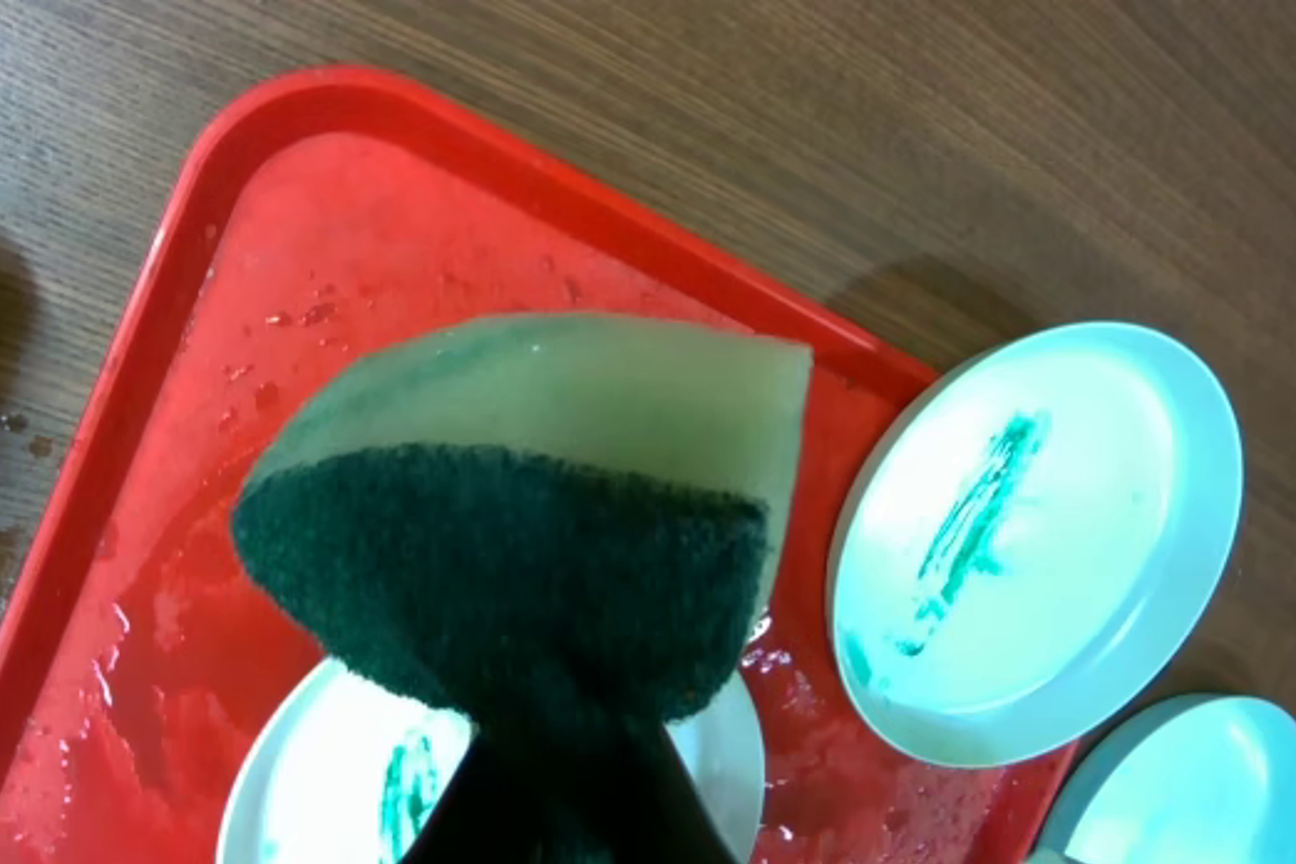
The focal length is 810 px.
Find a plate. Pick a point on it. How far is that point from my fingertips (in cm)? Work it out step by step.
Where the fingertips would meet: pixel (570, 734), depth ≈ 9.5 cm
Plate: pixel (1036, 530), depth ≈ 32.4 cm
Forward = object depth − fingertip depth = 32.4 − 9.5 = 22.9 cm
Right of the fingertips ≈ 18.6 cm
Down from the fingertips ≈ -0.1 cm
Distance = √(forward² + right² + down²) = √(22.9² + 18.6² + (-0.1)²) = 29.5 cm
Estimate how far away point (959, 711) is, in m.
0.338
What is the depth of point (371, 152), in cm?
23.3
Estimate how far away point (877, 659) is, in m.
0.320
